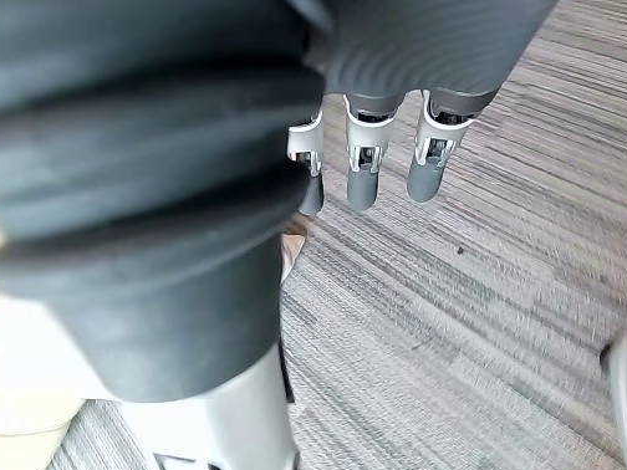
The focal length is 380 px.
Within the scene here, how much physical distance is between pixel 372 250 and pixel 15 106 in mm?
584

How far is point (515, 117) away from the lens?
0.546 metres

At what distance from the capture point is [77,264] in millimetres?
49

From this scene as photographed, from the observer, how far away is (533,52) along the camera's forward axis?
553 mm

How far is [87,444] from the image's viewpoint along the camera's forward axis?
817 mm

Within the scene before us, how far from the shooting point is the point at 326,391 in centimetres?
59.7

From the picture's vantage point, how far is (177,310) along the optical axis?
0.054 metres

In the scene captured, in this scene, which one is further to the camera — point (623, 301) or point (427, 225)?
point (427, 225)

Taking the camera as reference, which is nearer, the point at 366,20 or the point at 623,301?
the point at 366,20

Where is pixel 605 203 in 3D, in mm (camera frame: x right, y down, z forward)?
(383, -42, 472)

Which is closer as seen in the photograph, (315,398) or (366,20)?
(366,20)

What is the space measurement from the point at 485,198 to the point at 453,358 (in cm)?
23.7

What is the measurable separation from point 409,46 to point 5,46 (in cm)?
6.1

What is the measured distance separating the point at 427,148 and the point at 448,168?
0.464 metres

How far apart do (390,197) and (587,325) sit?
324 millimetres

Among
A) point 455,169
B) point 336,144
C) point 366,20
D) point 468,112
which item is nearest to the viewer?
point 366,20

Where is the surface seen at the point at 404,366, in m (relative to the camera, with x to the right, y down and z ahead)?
(0.136, 0.194, 0.549)

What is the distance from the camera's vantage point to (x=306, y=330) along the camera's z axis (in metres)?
0.637

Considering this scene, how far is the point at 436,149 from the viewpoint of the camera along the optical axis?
15.1 cm

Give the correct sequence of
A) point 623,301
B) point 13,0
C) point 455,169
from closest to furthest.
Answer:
point 13,0 < point 623,301 < point 455,169

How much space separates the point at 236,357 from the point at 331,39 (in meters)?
0.054

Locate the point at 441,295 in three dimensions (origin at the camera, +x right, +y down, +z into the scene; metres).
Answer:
(0.189, 0.089, 0.545)

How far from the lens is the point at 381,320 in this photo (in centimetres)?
57.9
